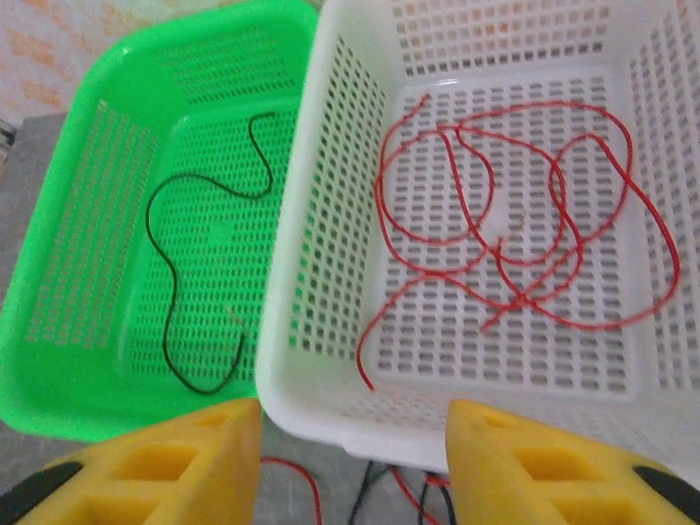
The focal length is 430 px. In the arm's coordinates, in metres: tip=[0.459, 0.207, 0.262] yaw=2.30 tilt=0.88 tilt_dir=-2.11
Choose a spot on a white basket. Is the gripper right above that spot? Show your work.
White basket: pixel (623, 387)
Where the gripper would land: (467, 423)
Error right in the picture: about 0.102 m
Error up in the picture: about 0.021 m
Picture right, in the arm's axes = (cos(yaw), sin(yaw)) = (cos(2.30), sin(2.30)) = (-0.666, 0.746)
Picture up, in the arm's axes = (-sin(yaw), cos(yaw)) = (-0.746, -0.666)
Move = error right * picture right + error up * picture up = 0.102 * (-0.666, 0.746) + 0.021 * (-0.746, -0.666) = (-0.084, 0.062) m
Goal = tip + move = (0.459, 0.207) + (-0.084, 0.062) = (0.375, 0.269) m
Length of the move = sqrt((-0.084)^2 + 0.062^2) = 0.104 m
Lined up (within 0.02 m)? 0.104 >= 0.02, so no
